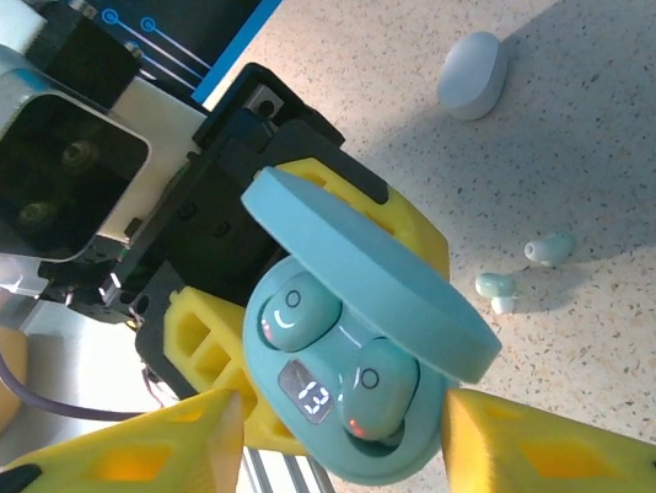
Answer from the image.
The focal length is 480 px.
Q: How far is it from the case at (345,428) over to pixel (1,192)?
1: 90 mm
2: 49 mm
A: 1
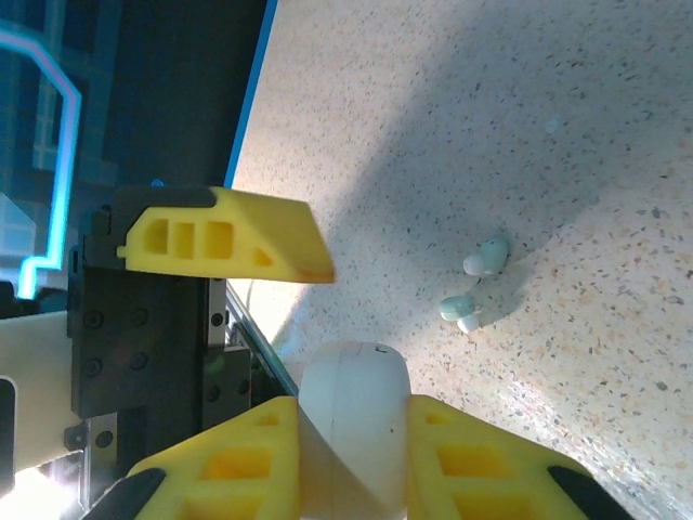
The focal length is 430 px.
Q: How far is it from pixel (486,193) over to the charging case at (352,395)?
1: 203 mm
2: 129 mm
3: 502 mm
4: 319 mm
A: 1
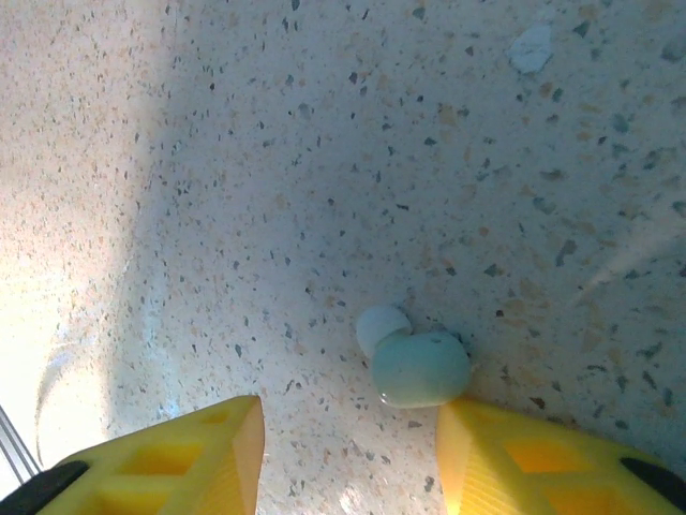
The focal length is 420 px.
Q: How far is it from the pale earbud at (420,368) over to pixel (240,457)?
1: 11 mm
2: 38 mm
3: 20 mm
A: 2
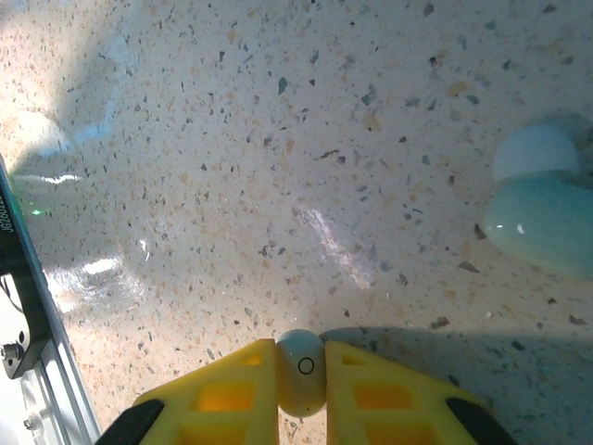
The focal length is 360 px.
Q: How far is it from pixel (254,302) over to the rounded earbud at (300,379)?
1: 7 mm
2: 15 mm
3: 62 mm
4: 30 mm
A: 4
